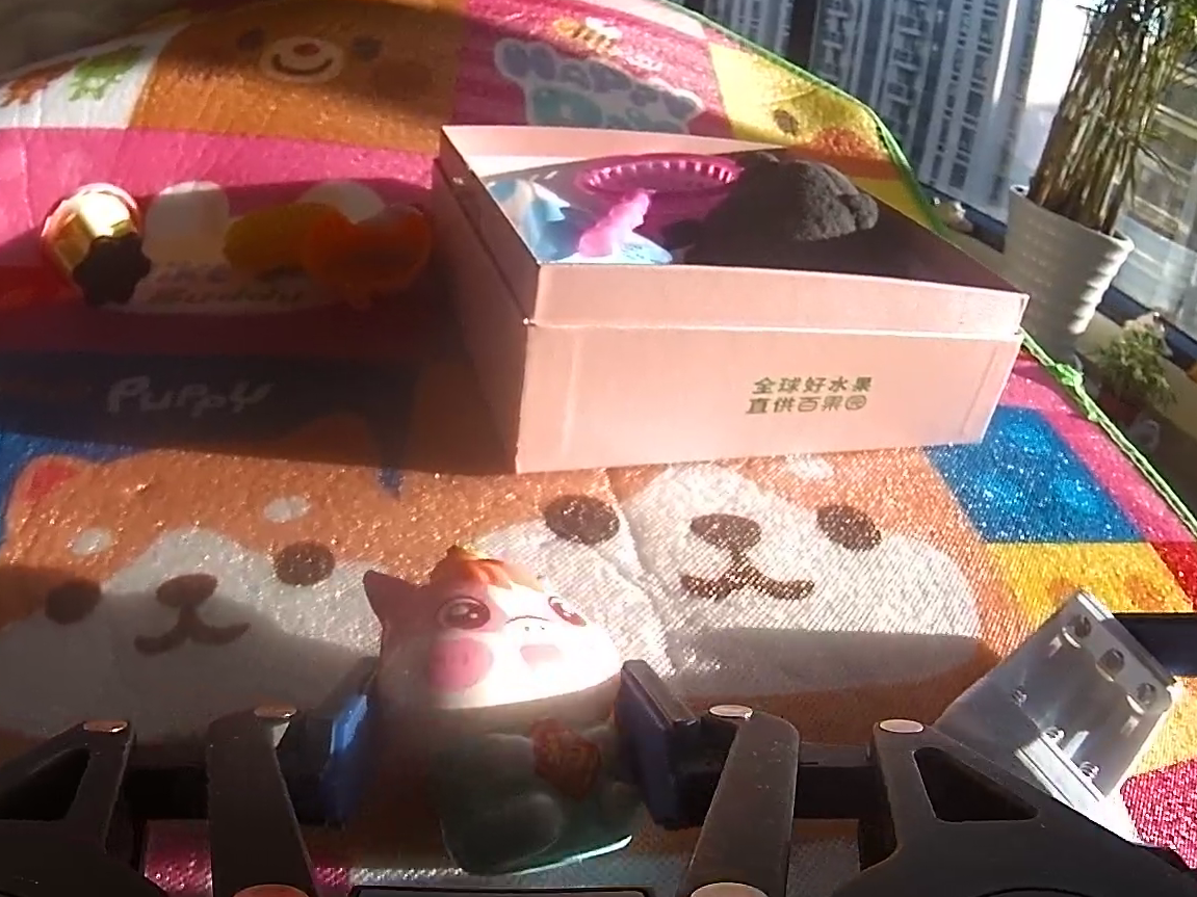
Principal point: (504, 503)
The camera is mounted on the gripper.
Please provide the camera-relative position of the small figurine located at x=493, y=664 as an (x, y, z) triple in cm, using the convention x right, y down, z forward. (-0.1, 2.9, 12.9)
